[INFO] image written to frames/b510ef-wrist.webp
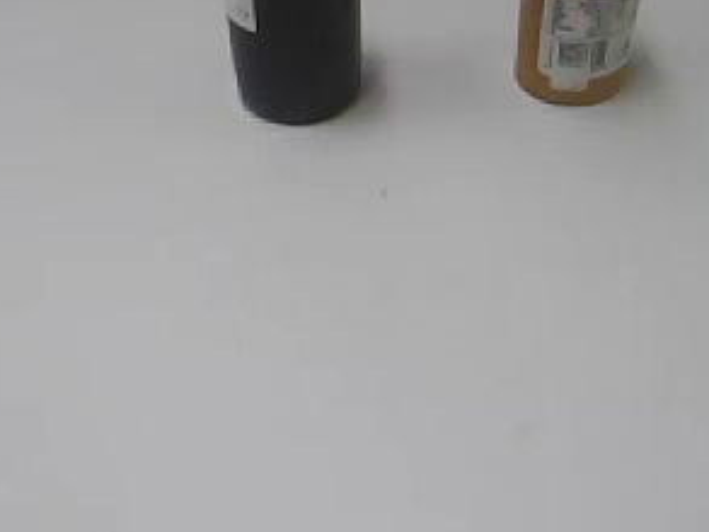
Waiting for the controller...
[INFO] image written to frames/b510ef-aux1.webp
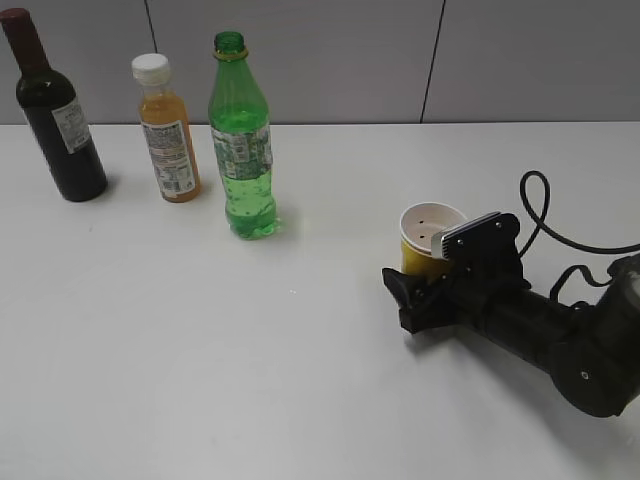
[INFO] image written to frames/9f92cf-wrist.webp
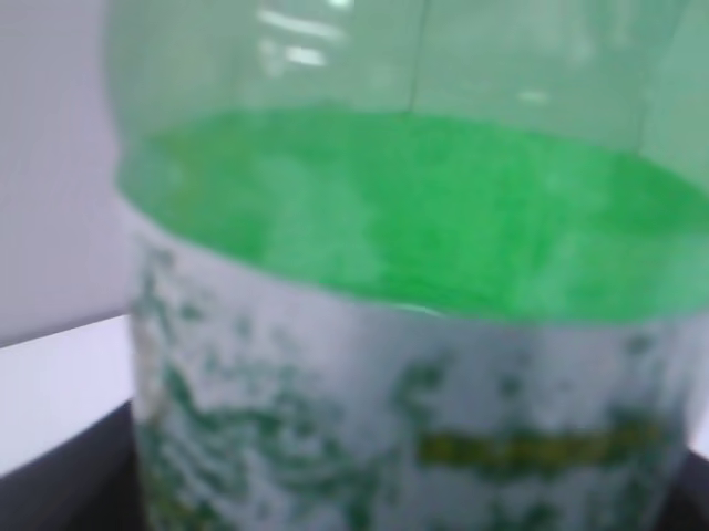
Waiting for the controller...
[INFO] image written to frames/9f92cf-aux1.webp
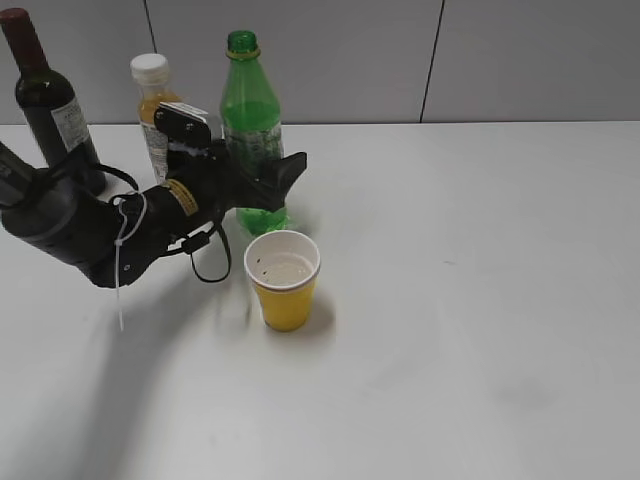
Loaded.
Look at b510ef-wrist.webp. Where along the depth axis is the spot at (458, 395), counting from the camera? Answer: about 42.4 centimetres
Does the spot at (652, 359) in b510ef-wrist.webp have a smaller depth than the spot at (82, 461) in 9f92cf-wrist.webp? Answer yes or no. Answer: no
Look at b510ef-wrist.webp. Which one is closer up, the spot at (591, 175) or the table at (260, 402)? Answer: the table at (260, 402)
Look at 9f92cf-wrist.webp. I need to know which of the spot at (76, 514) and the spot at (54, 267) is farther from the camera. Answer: the spot at (54, 267)
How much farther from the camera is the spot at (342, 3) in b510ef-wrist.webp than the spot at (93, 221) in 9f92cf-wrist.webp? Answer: 23.3 centimetres
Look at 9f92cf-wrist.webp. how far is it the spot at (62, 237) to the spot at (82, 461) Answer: about 22.7 centimetres
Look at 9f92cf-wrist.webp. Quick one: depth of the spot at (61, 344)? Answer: about 27.4 centimetres
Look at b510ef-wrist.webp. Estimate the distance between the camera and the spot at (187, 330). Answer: about 45.3 centimetres
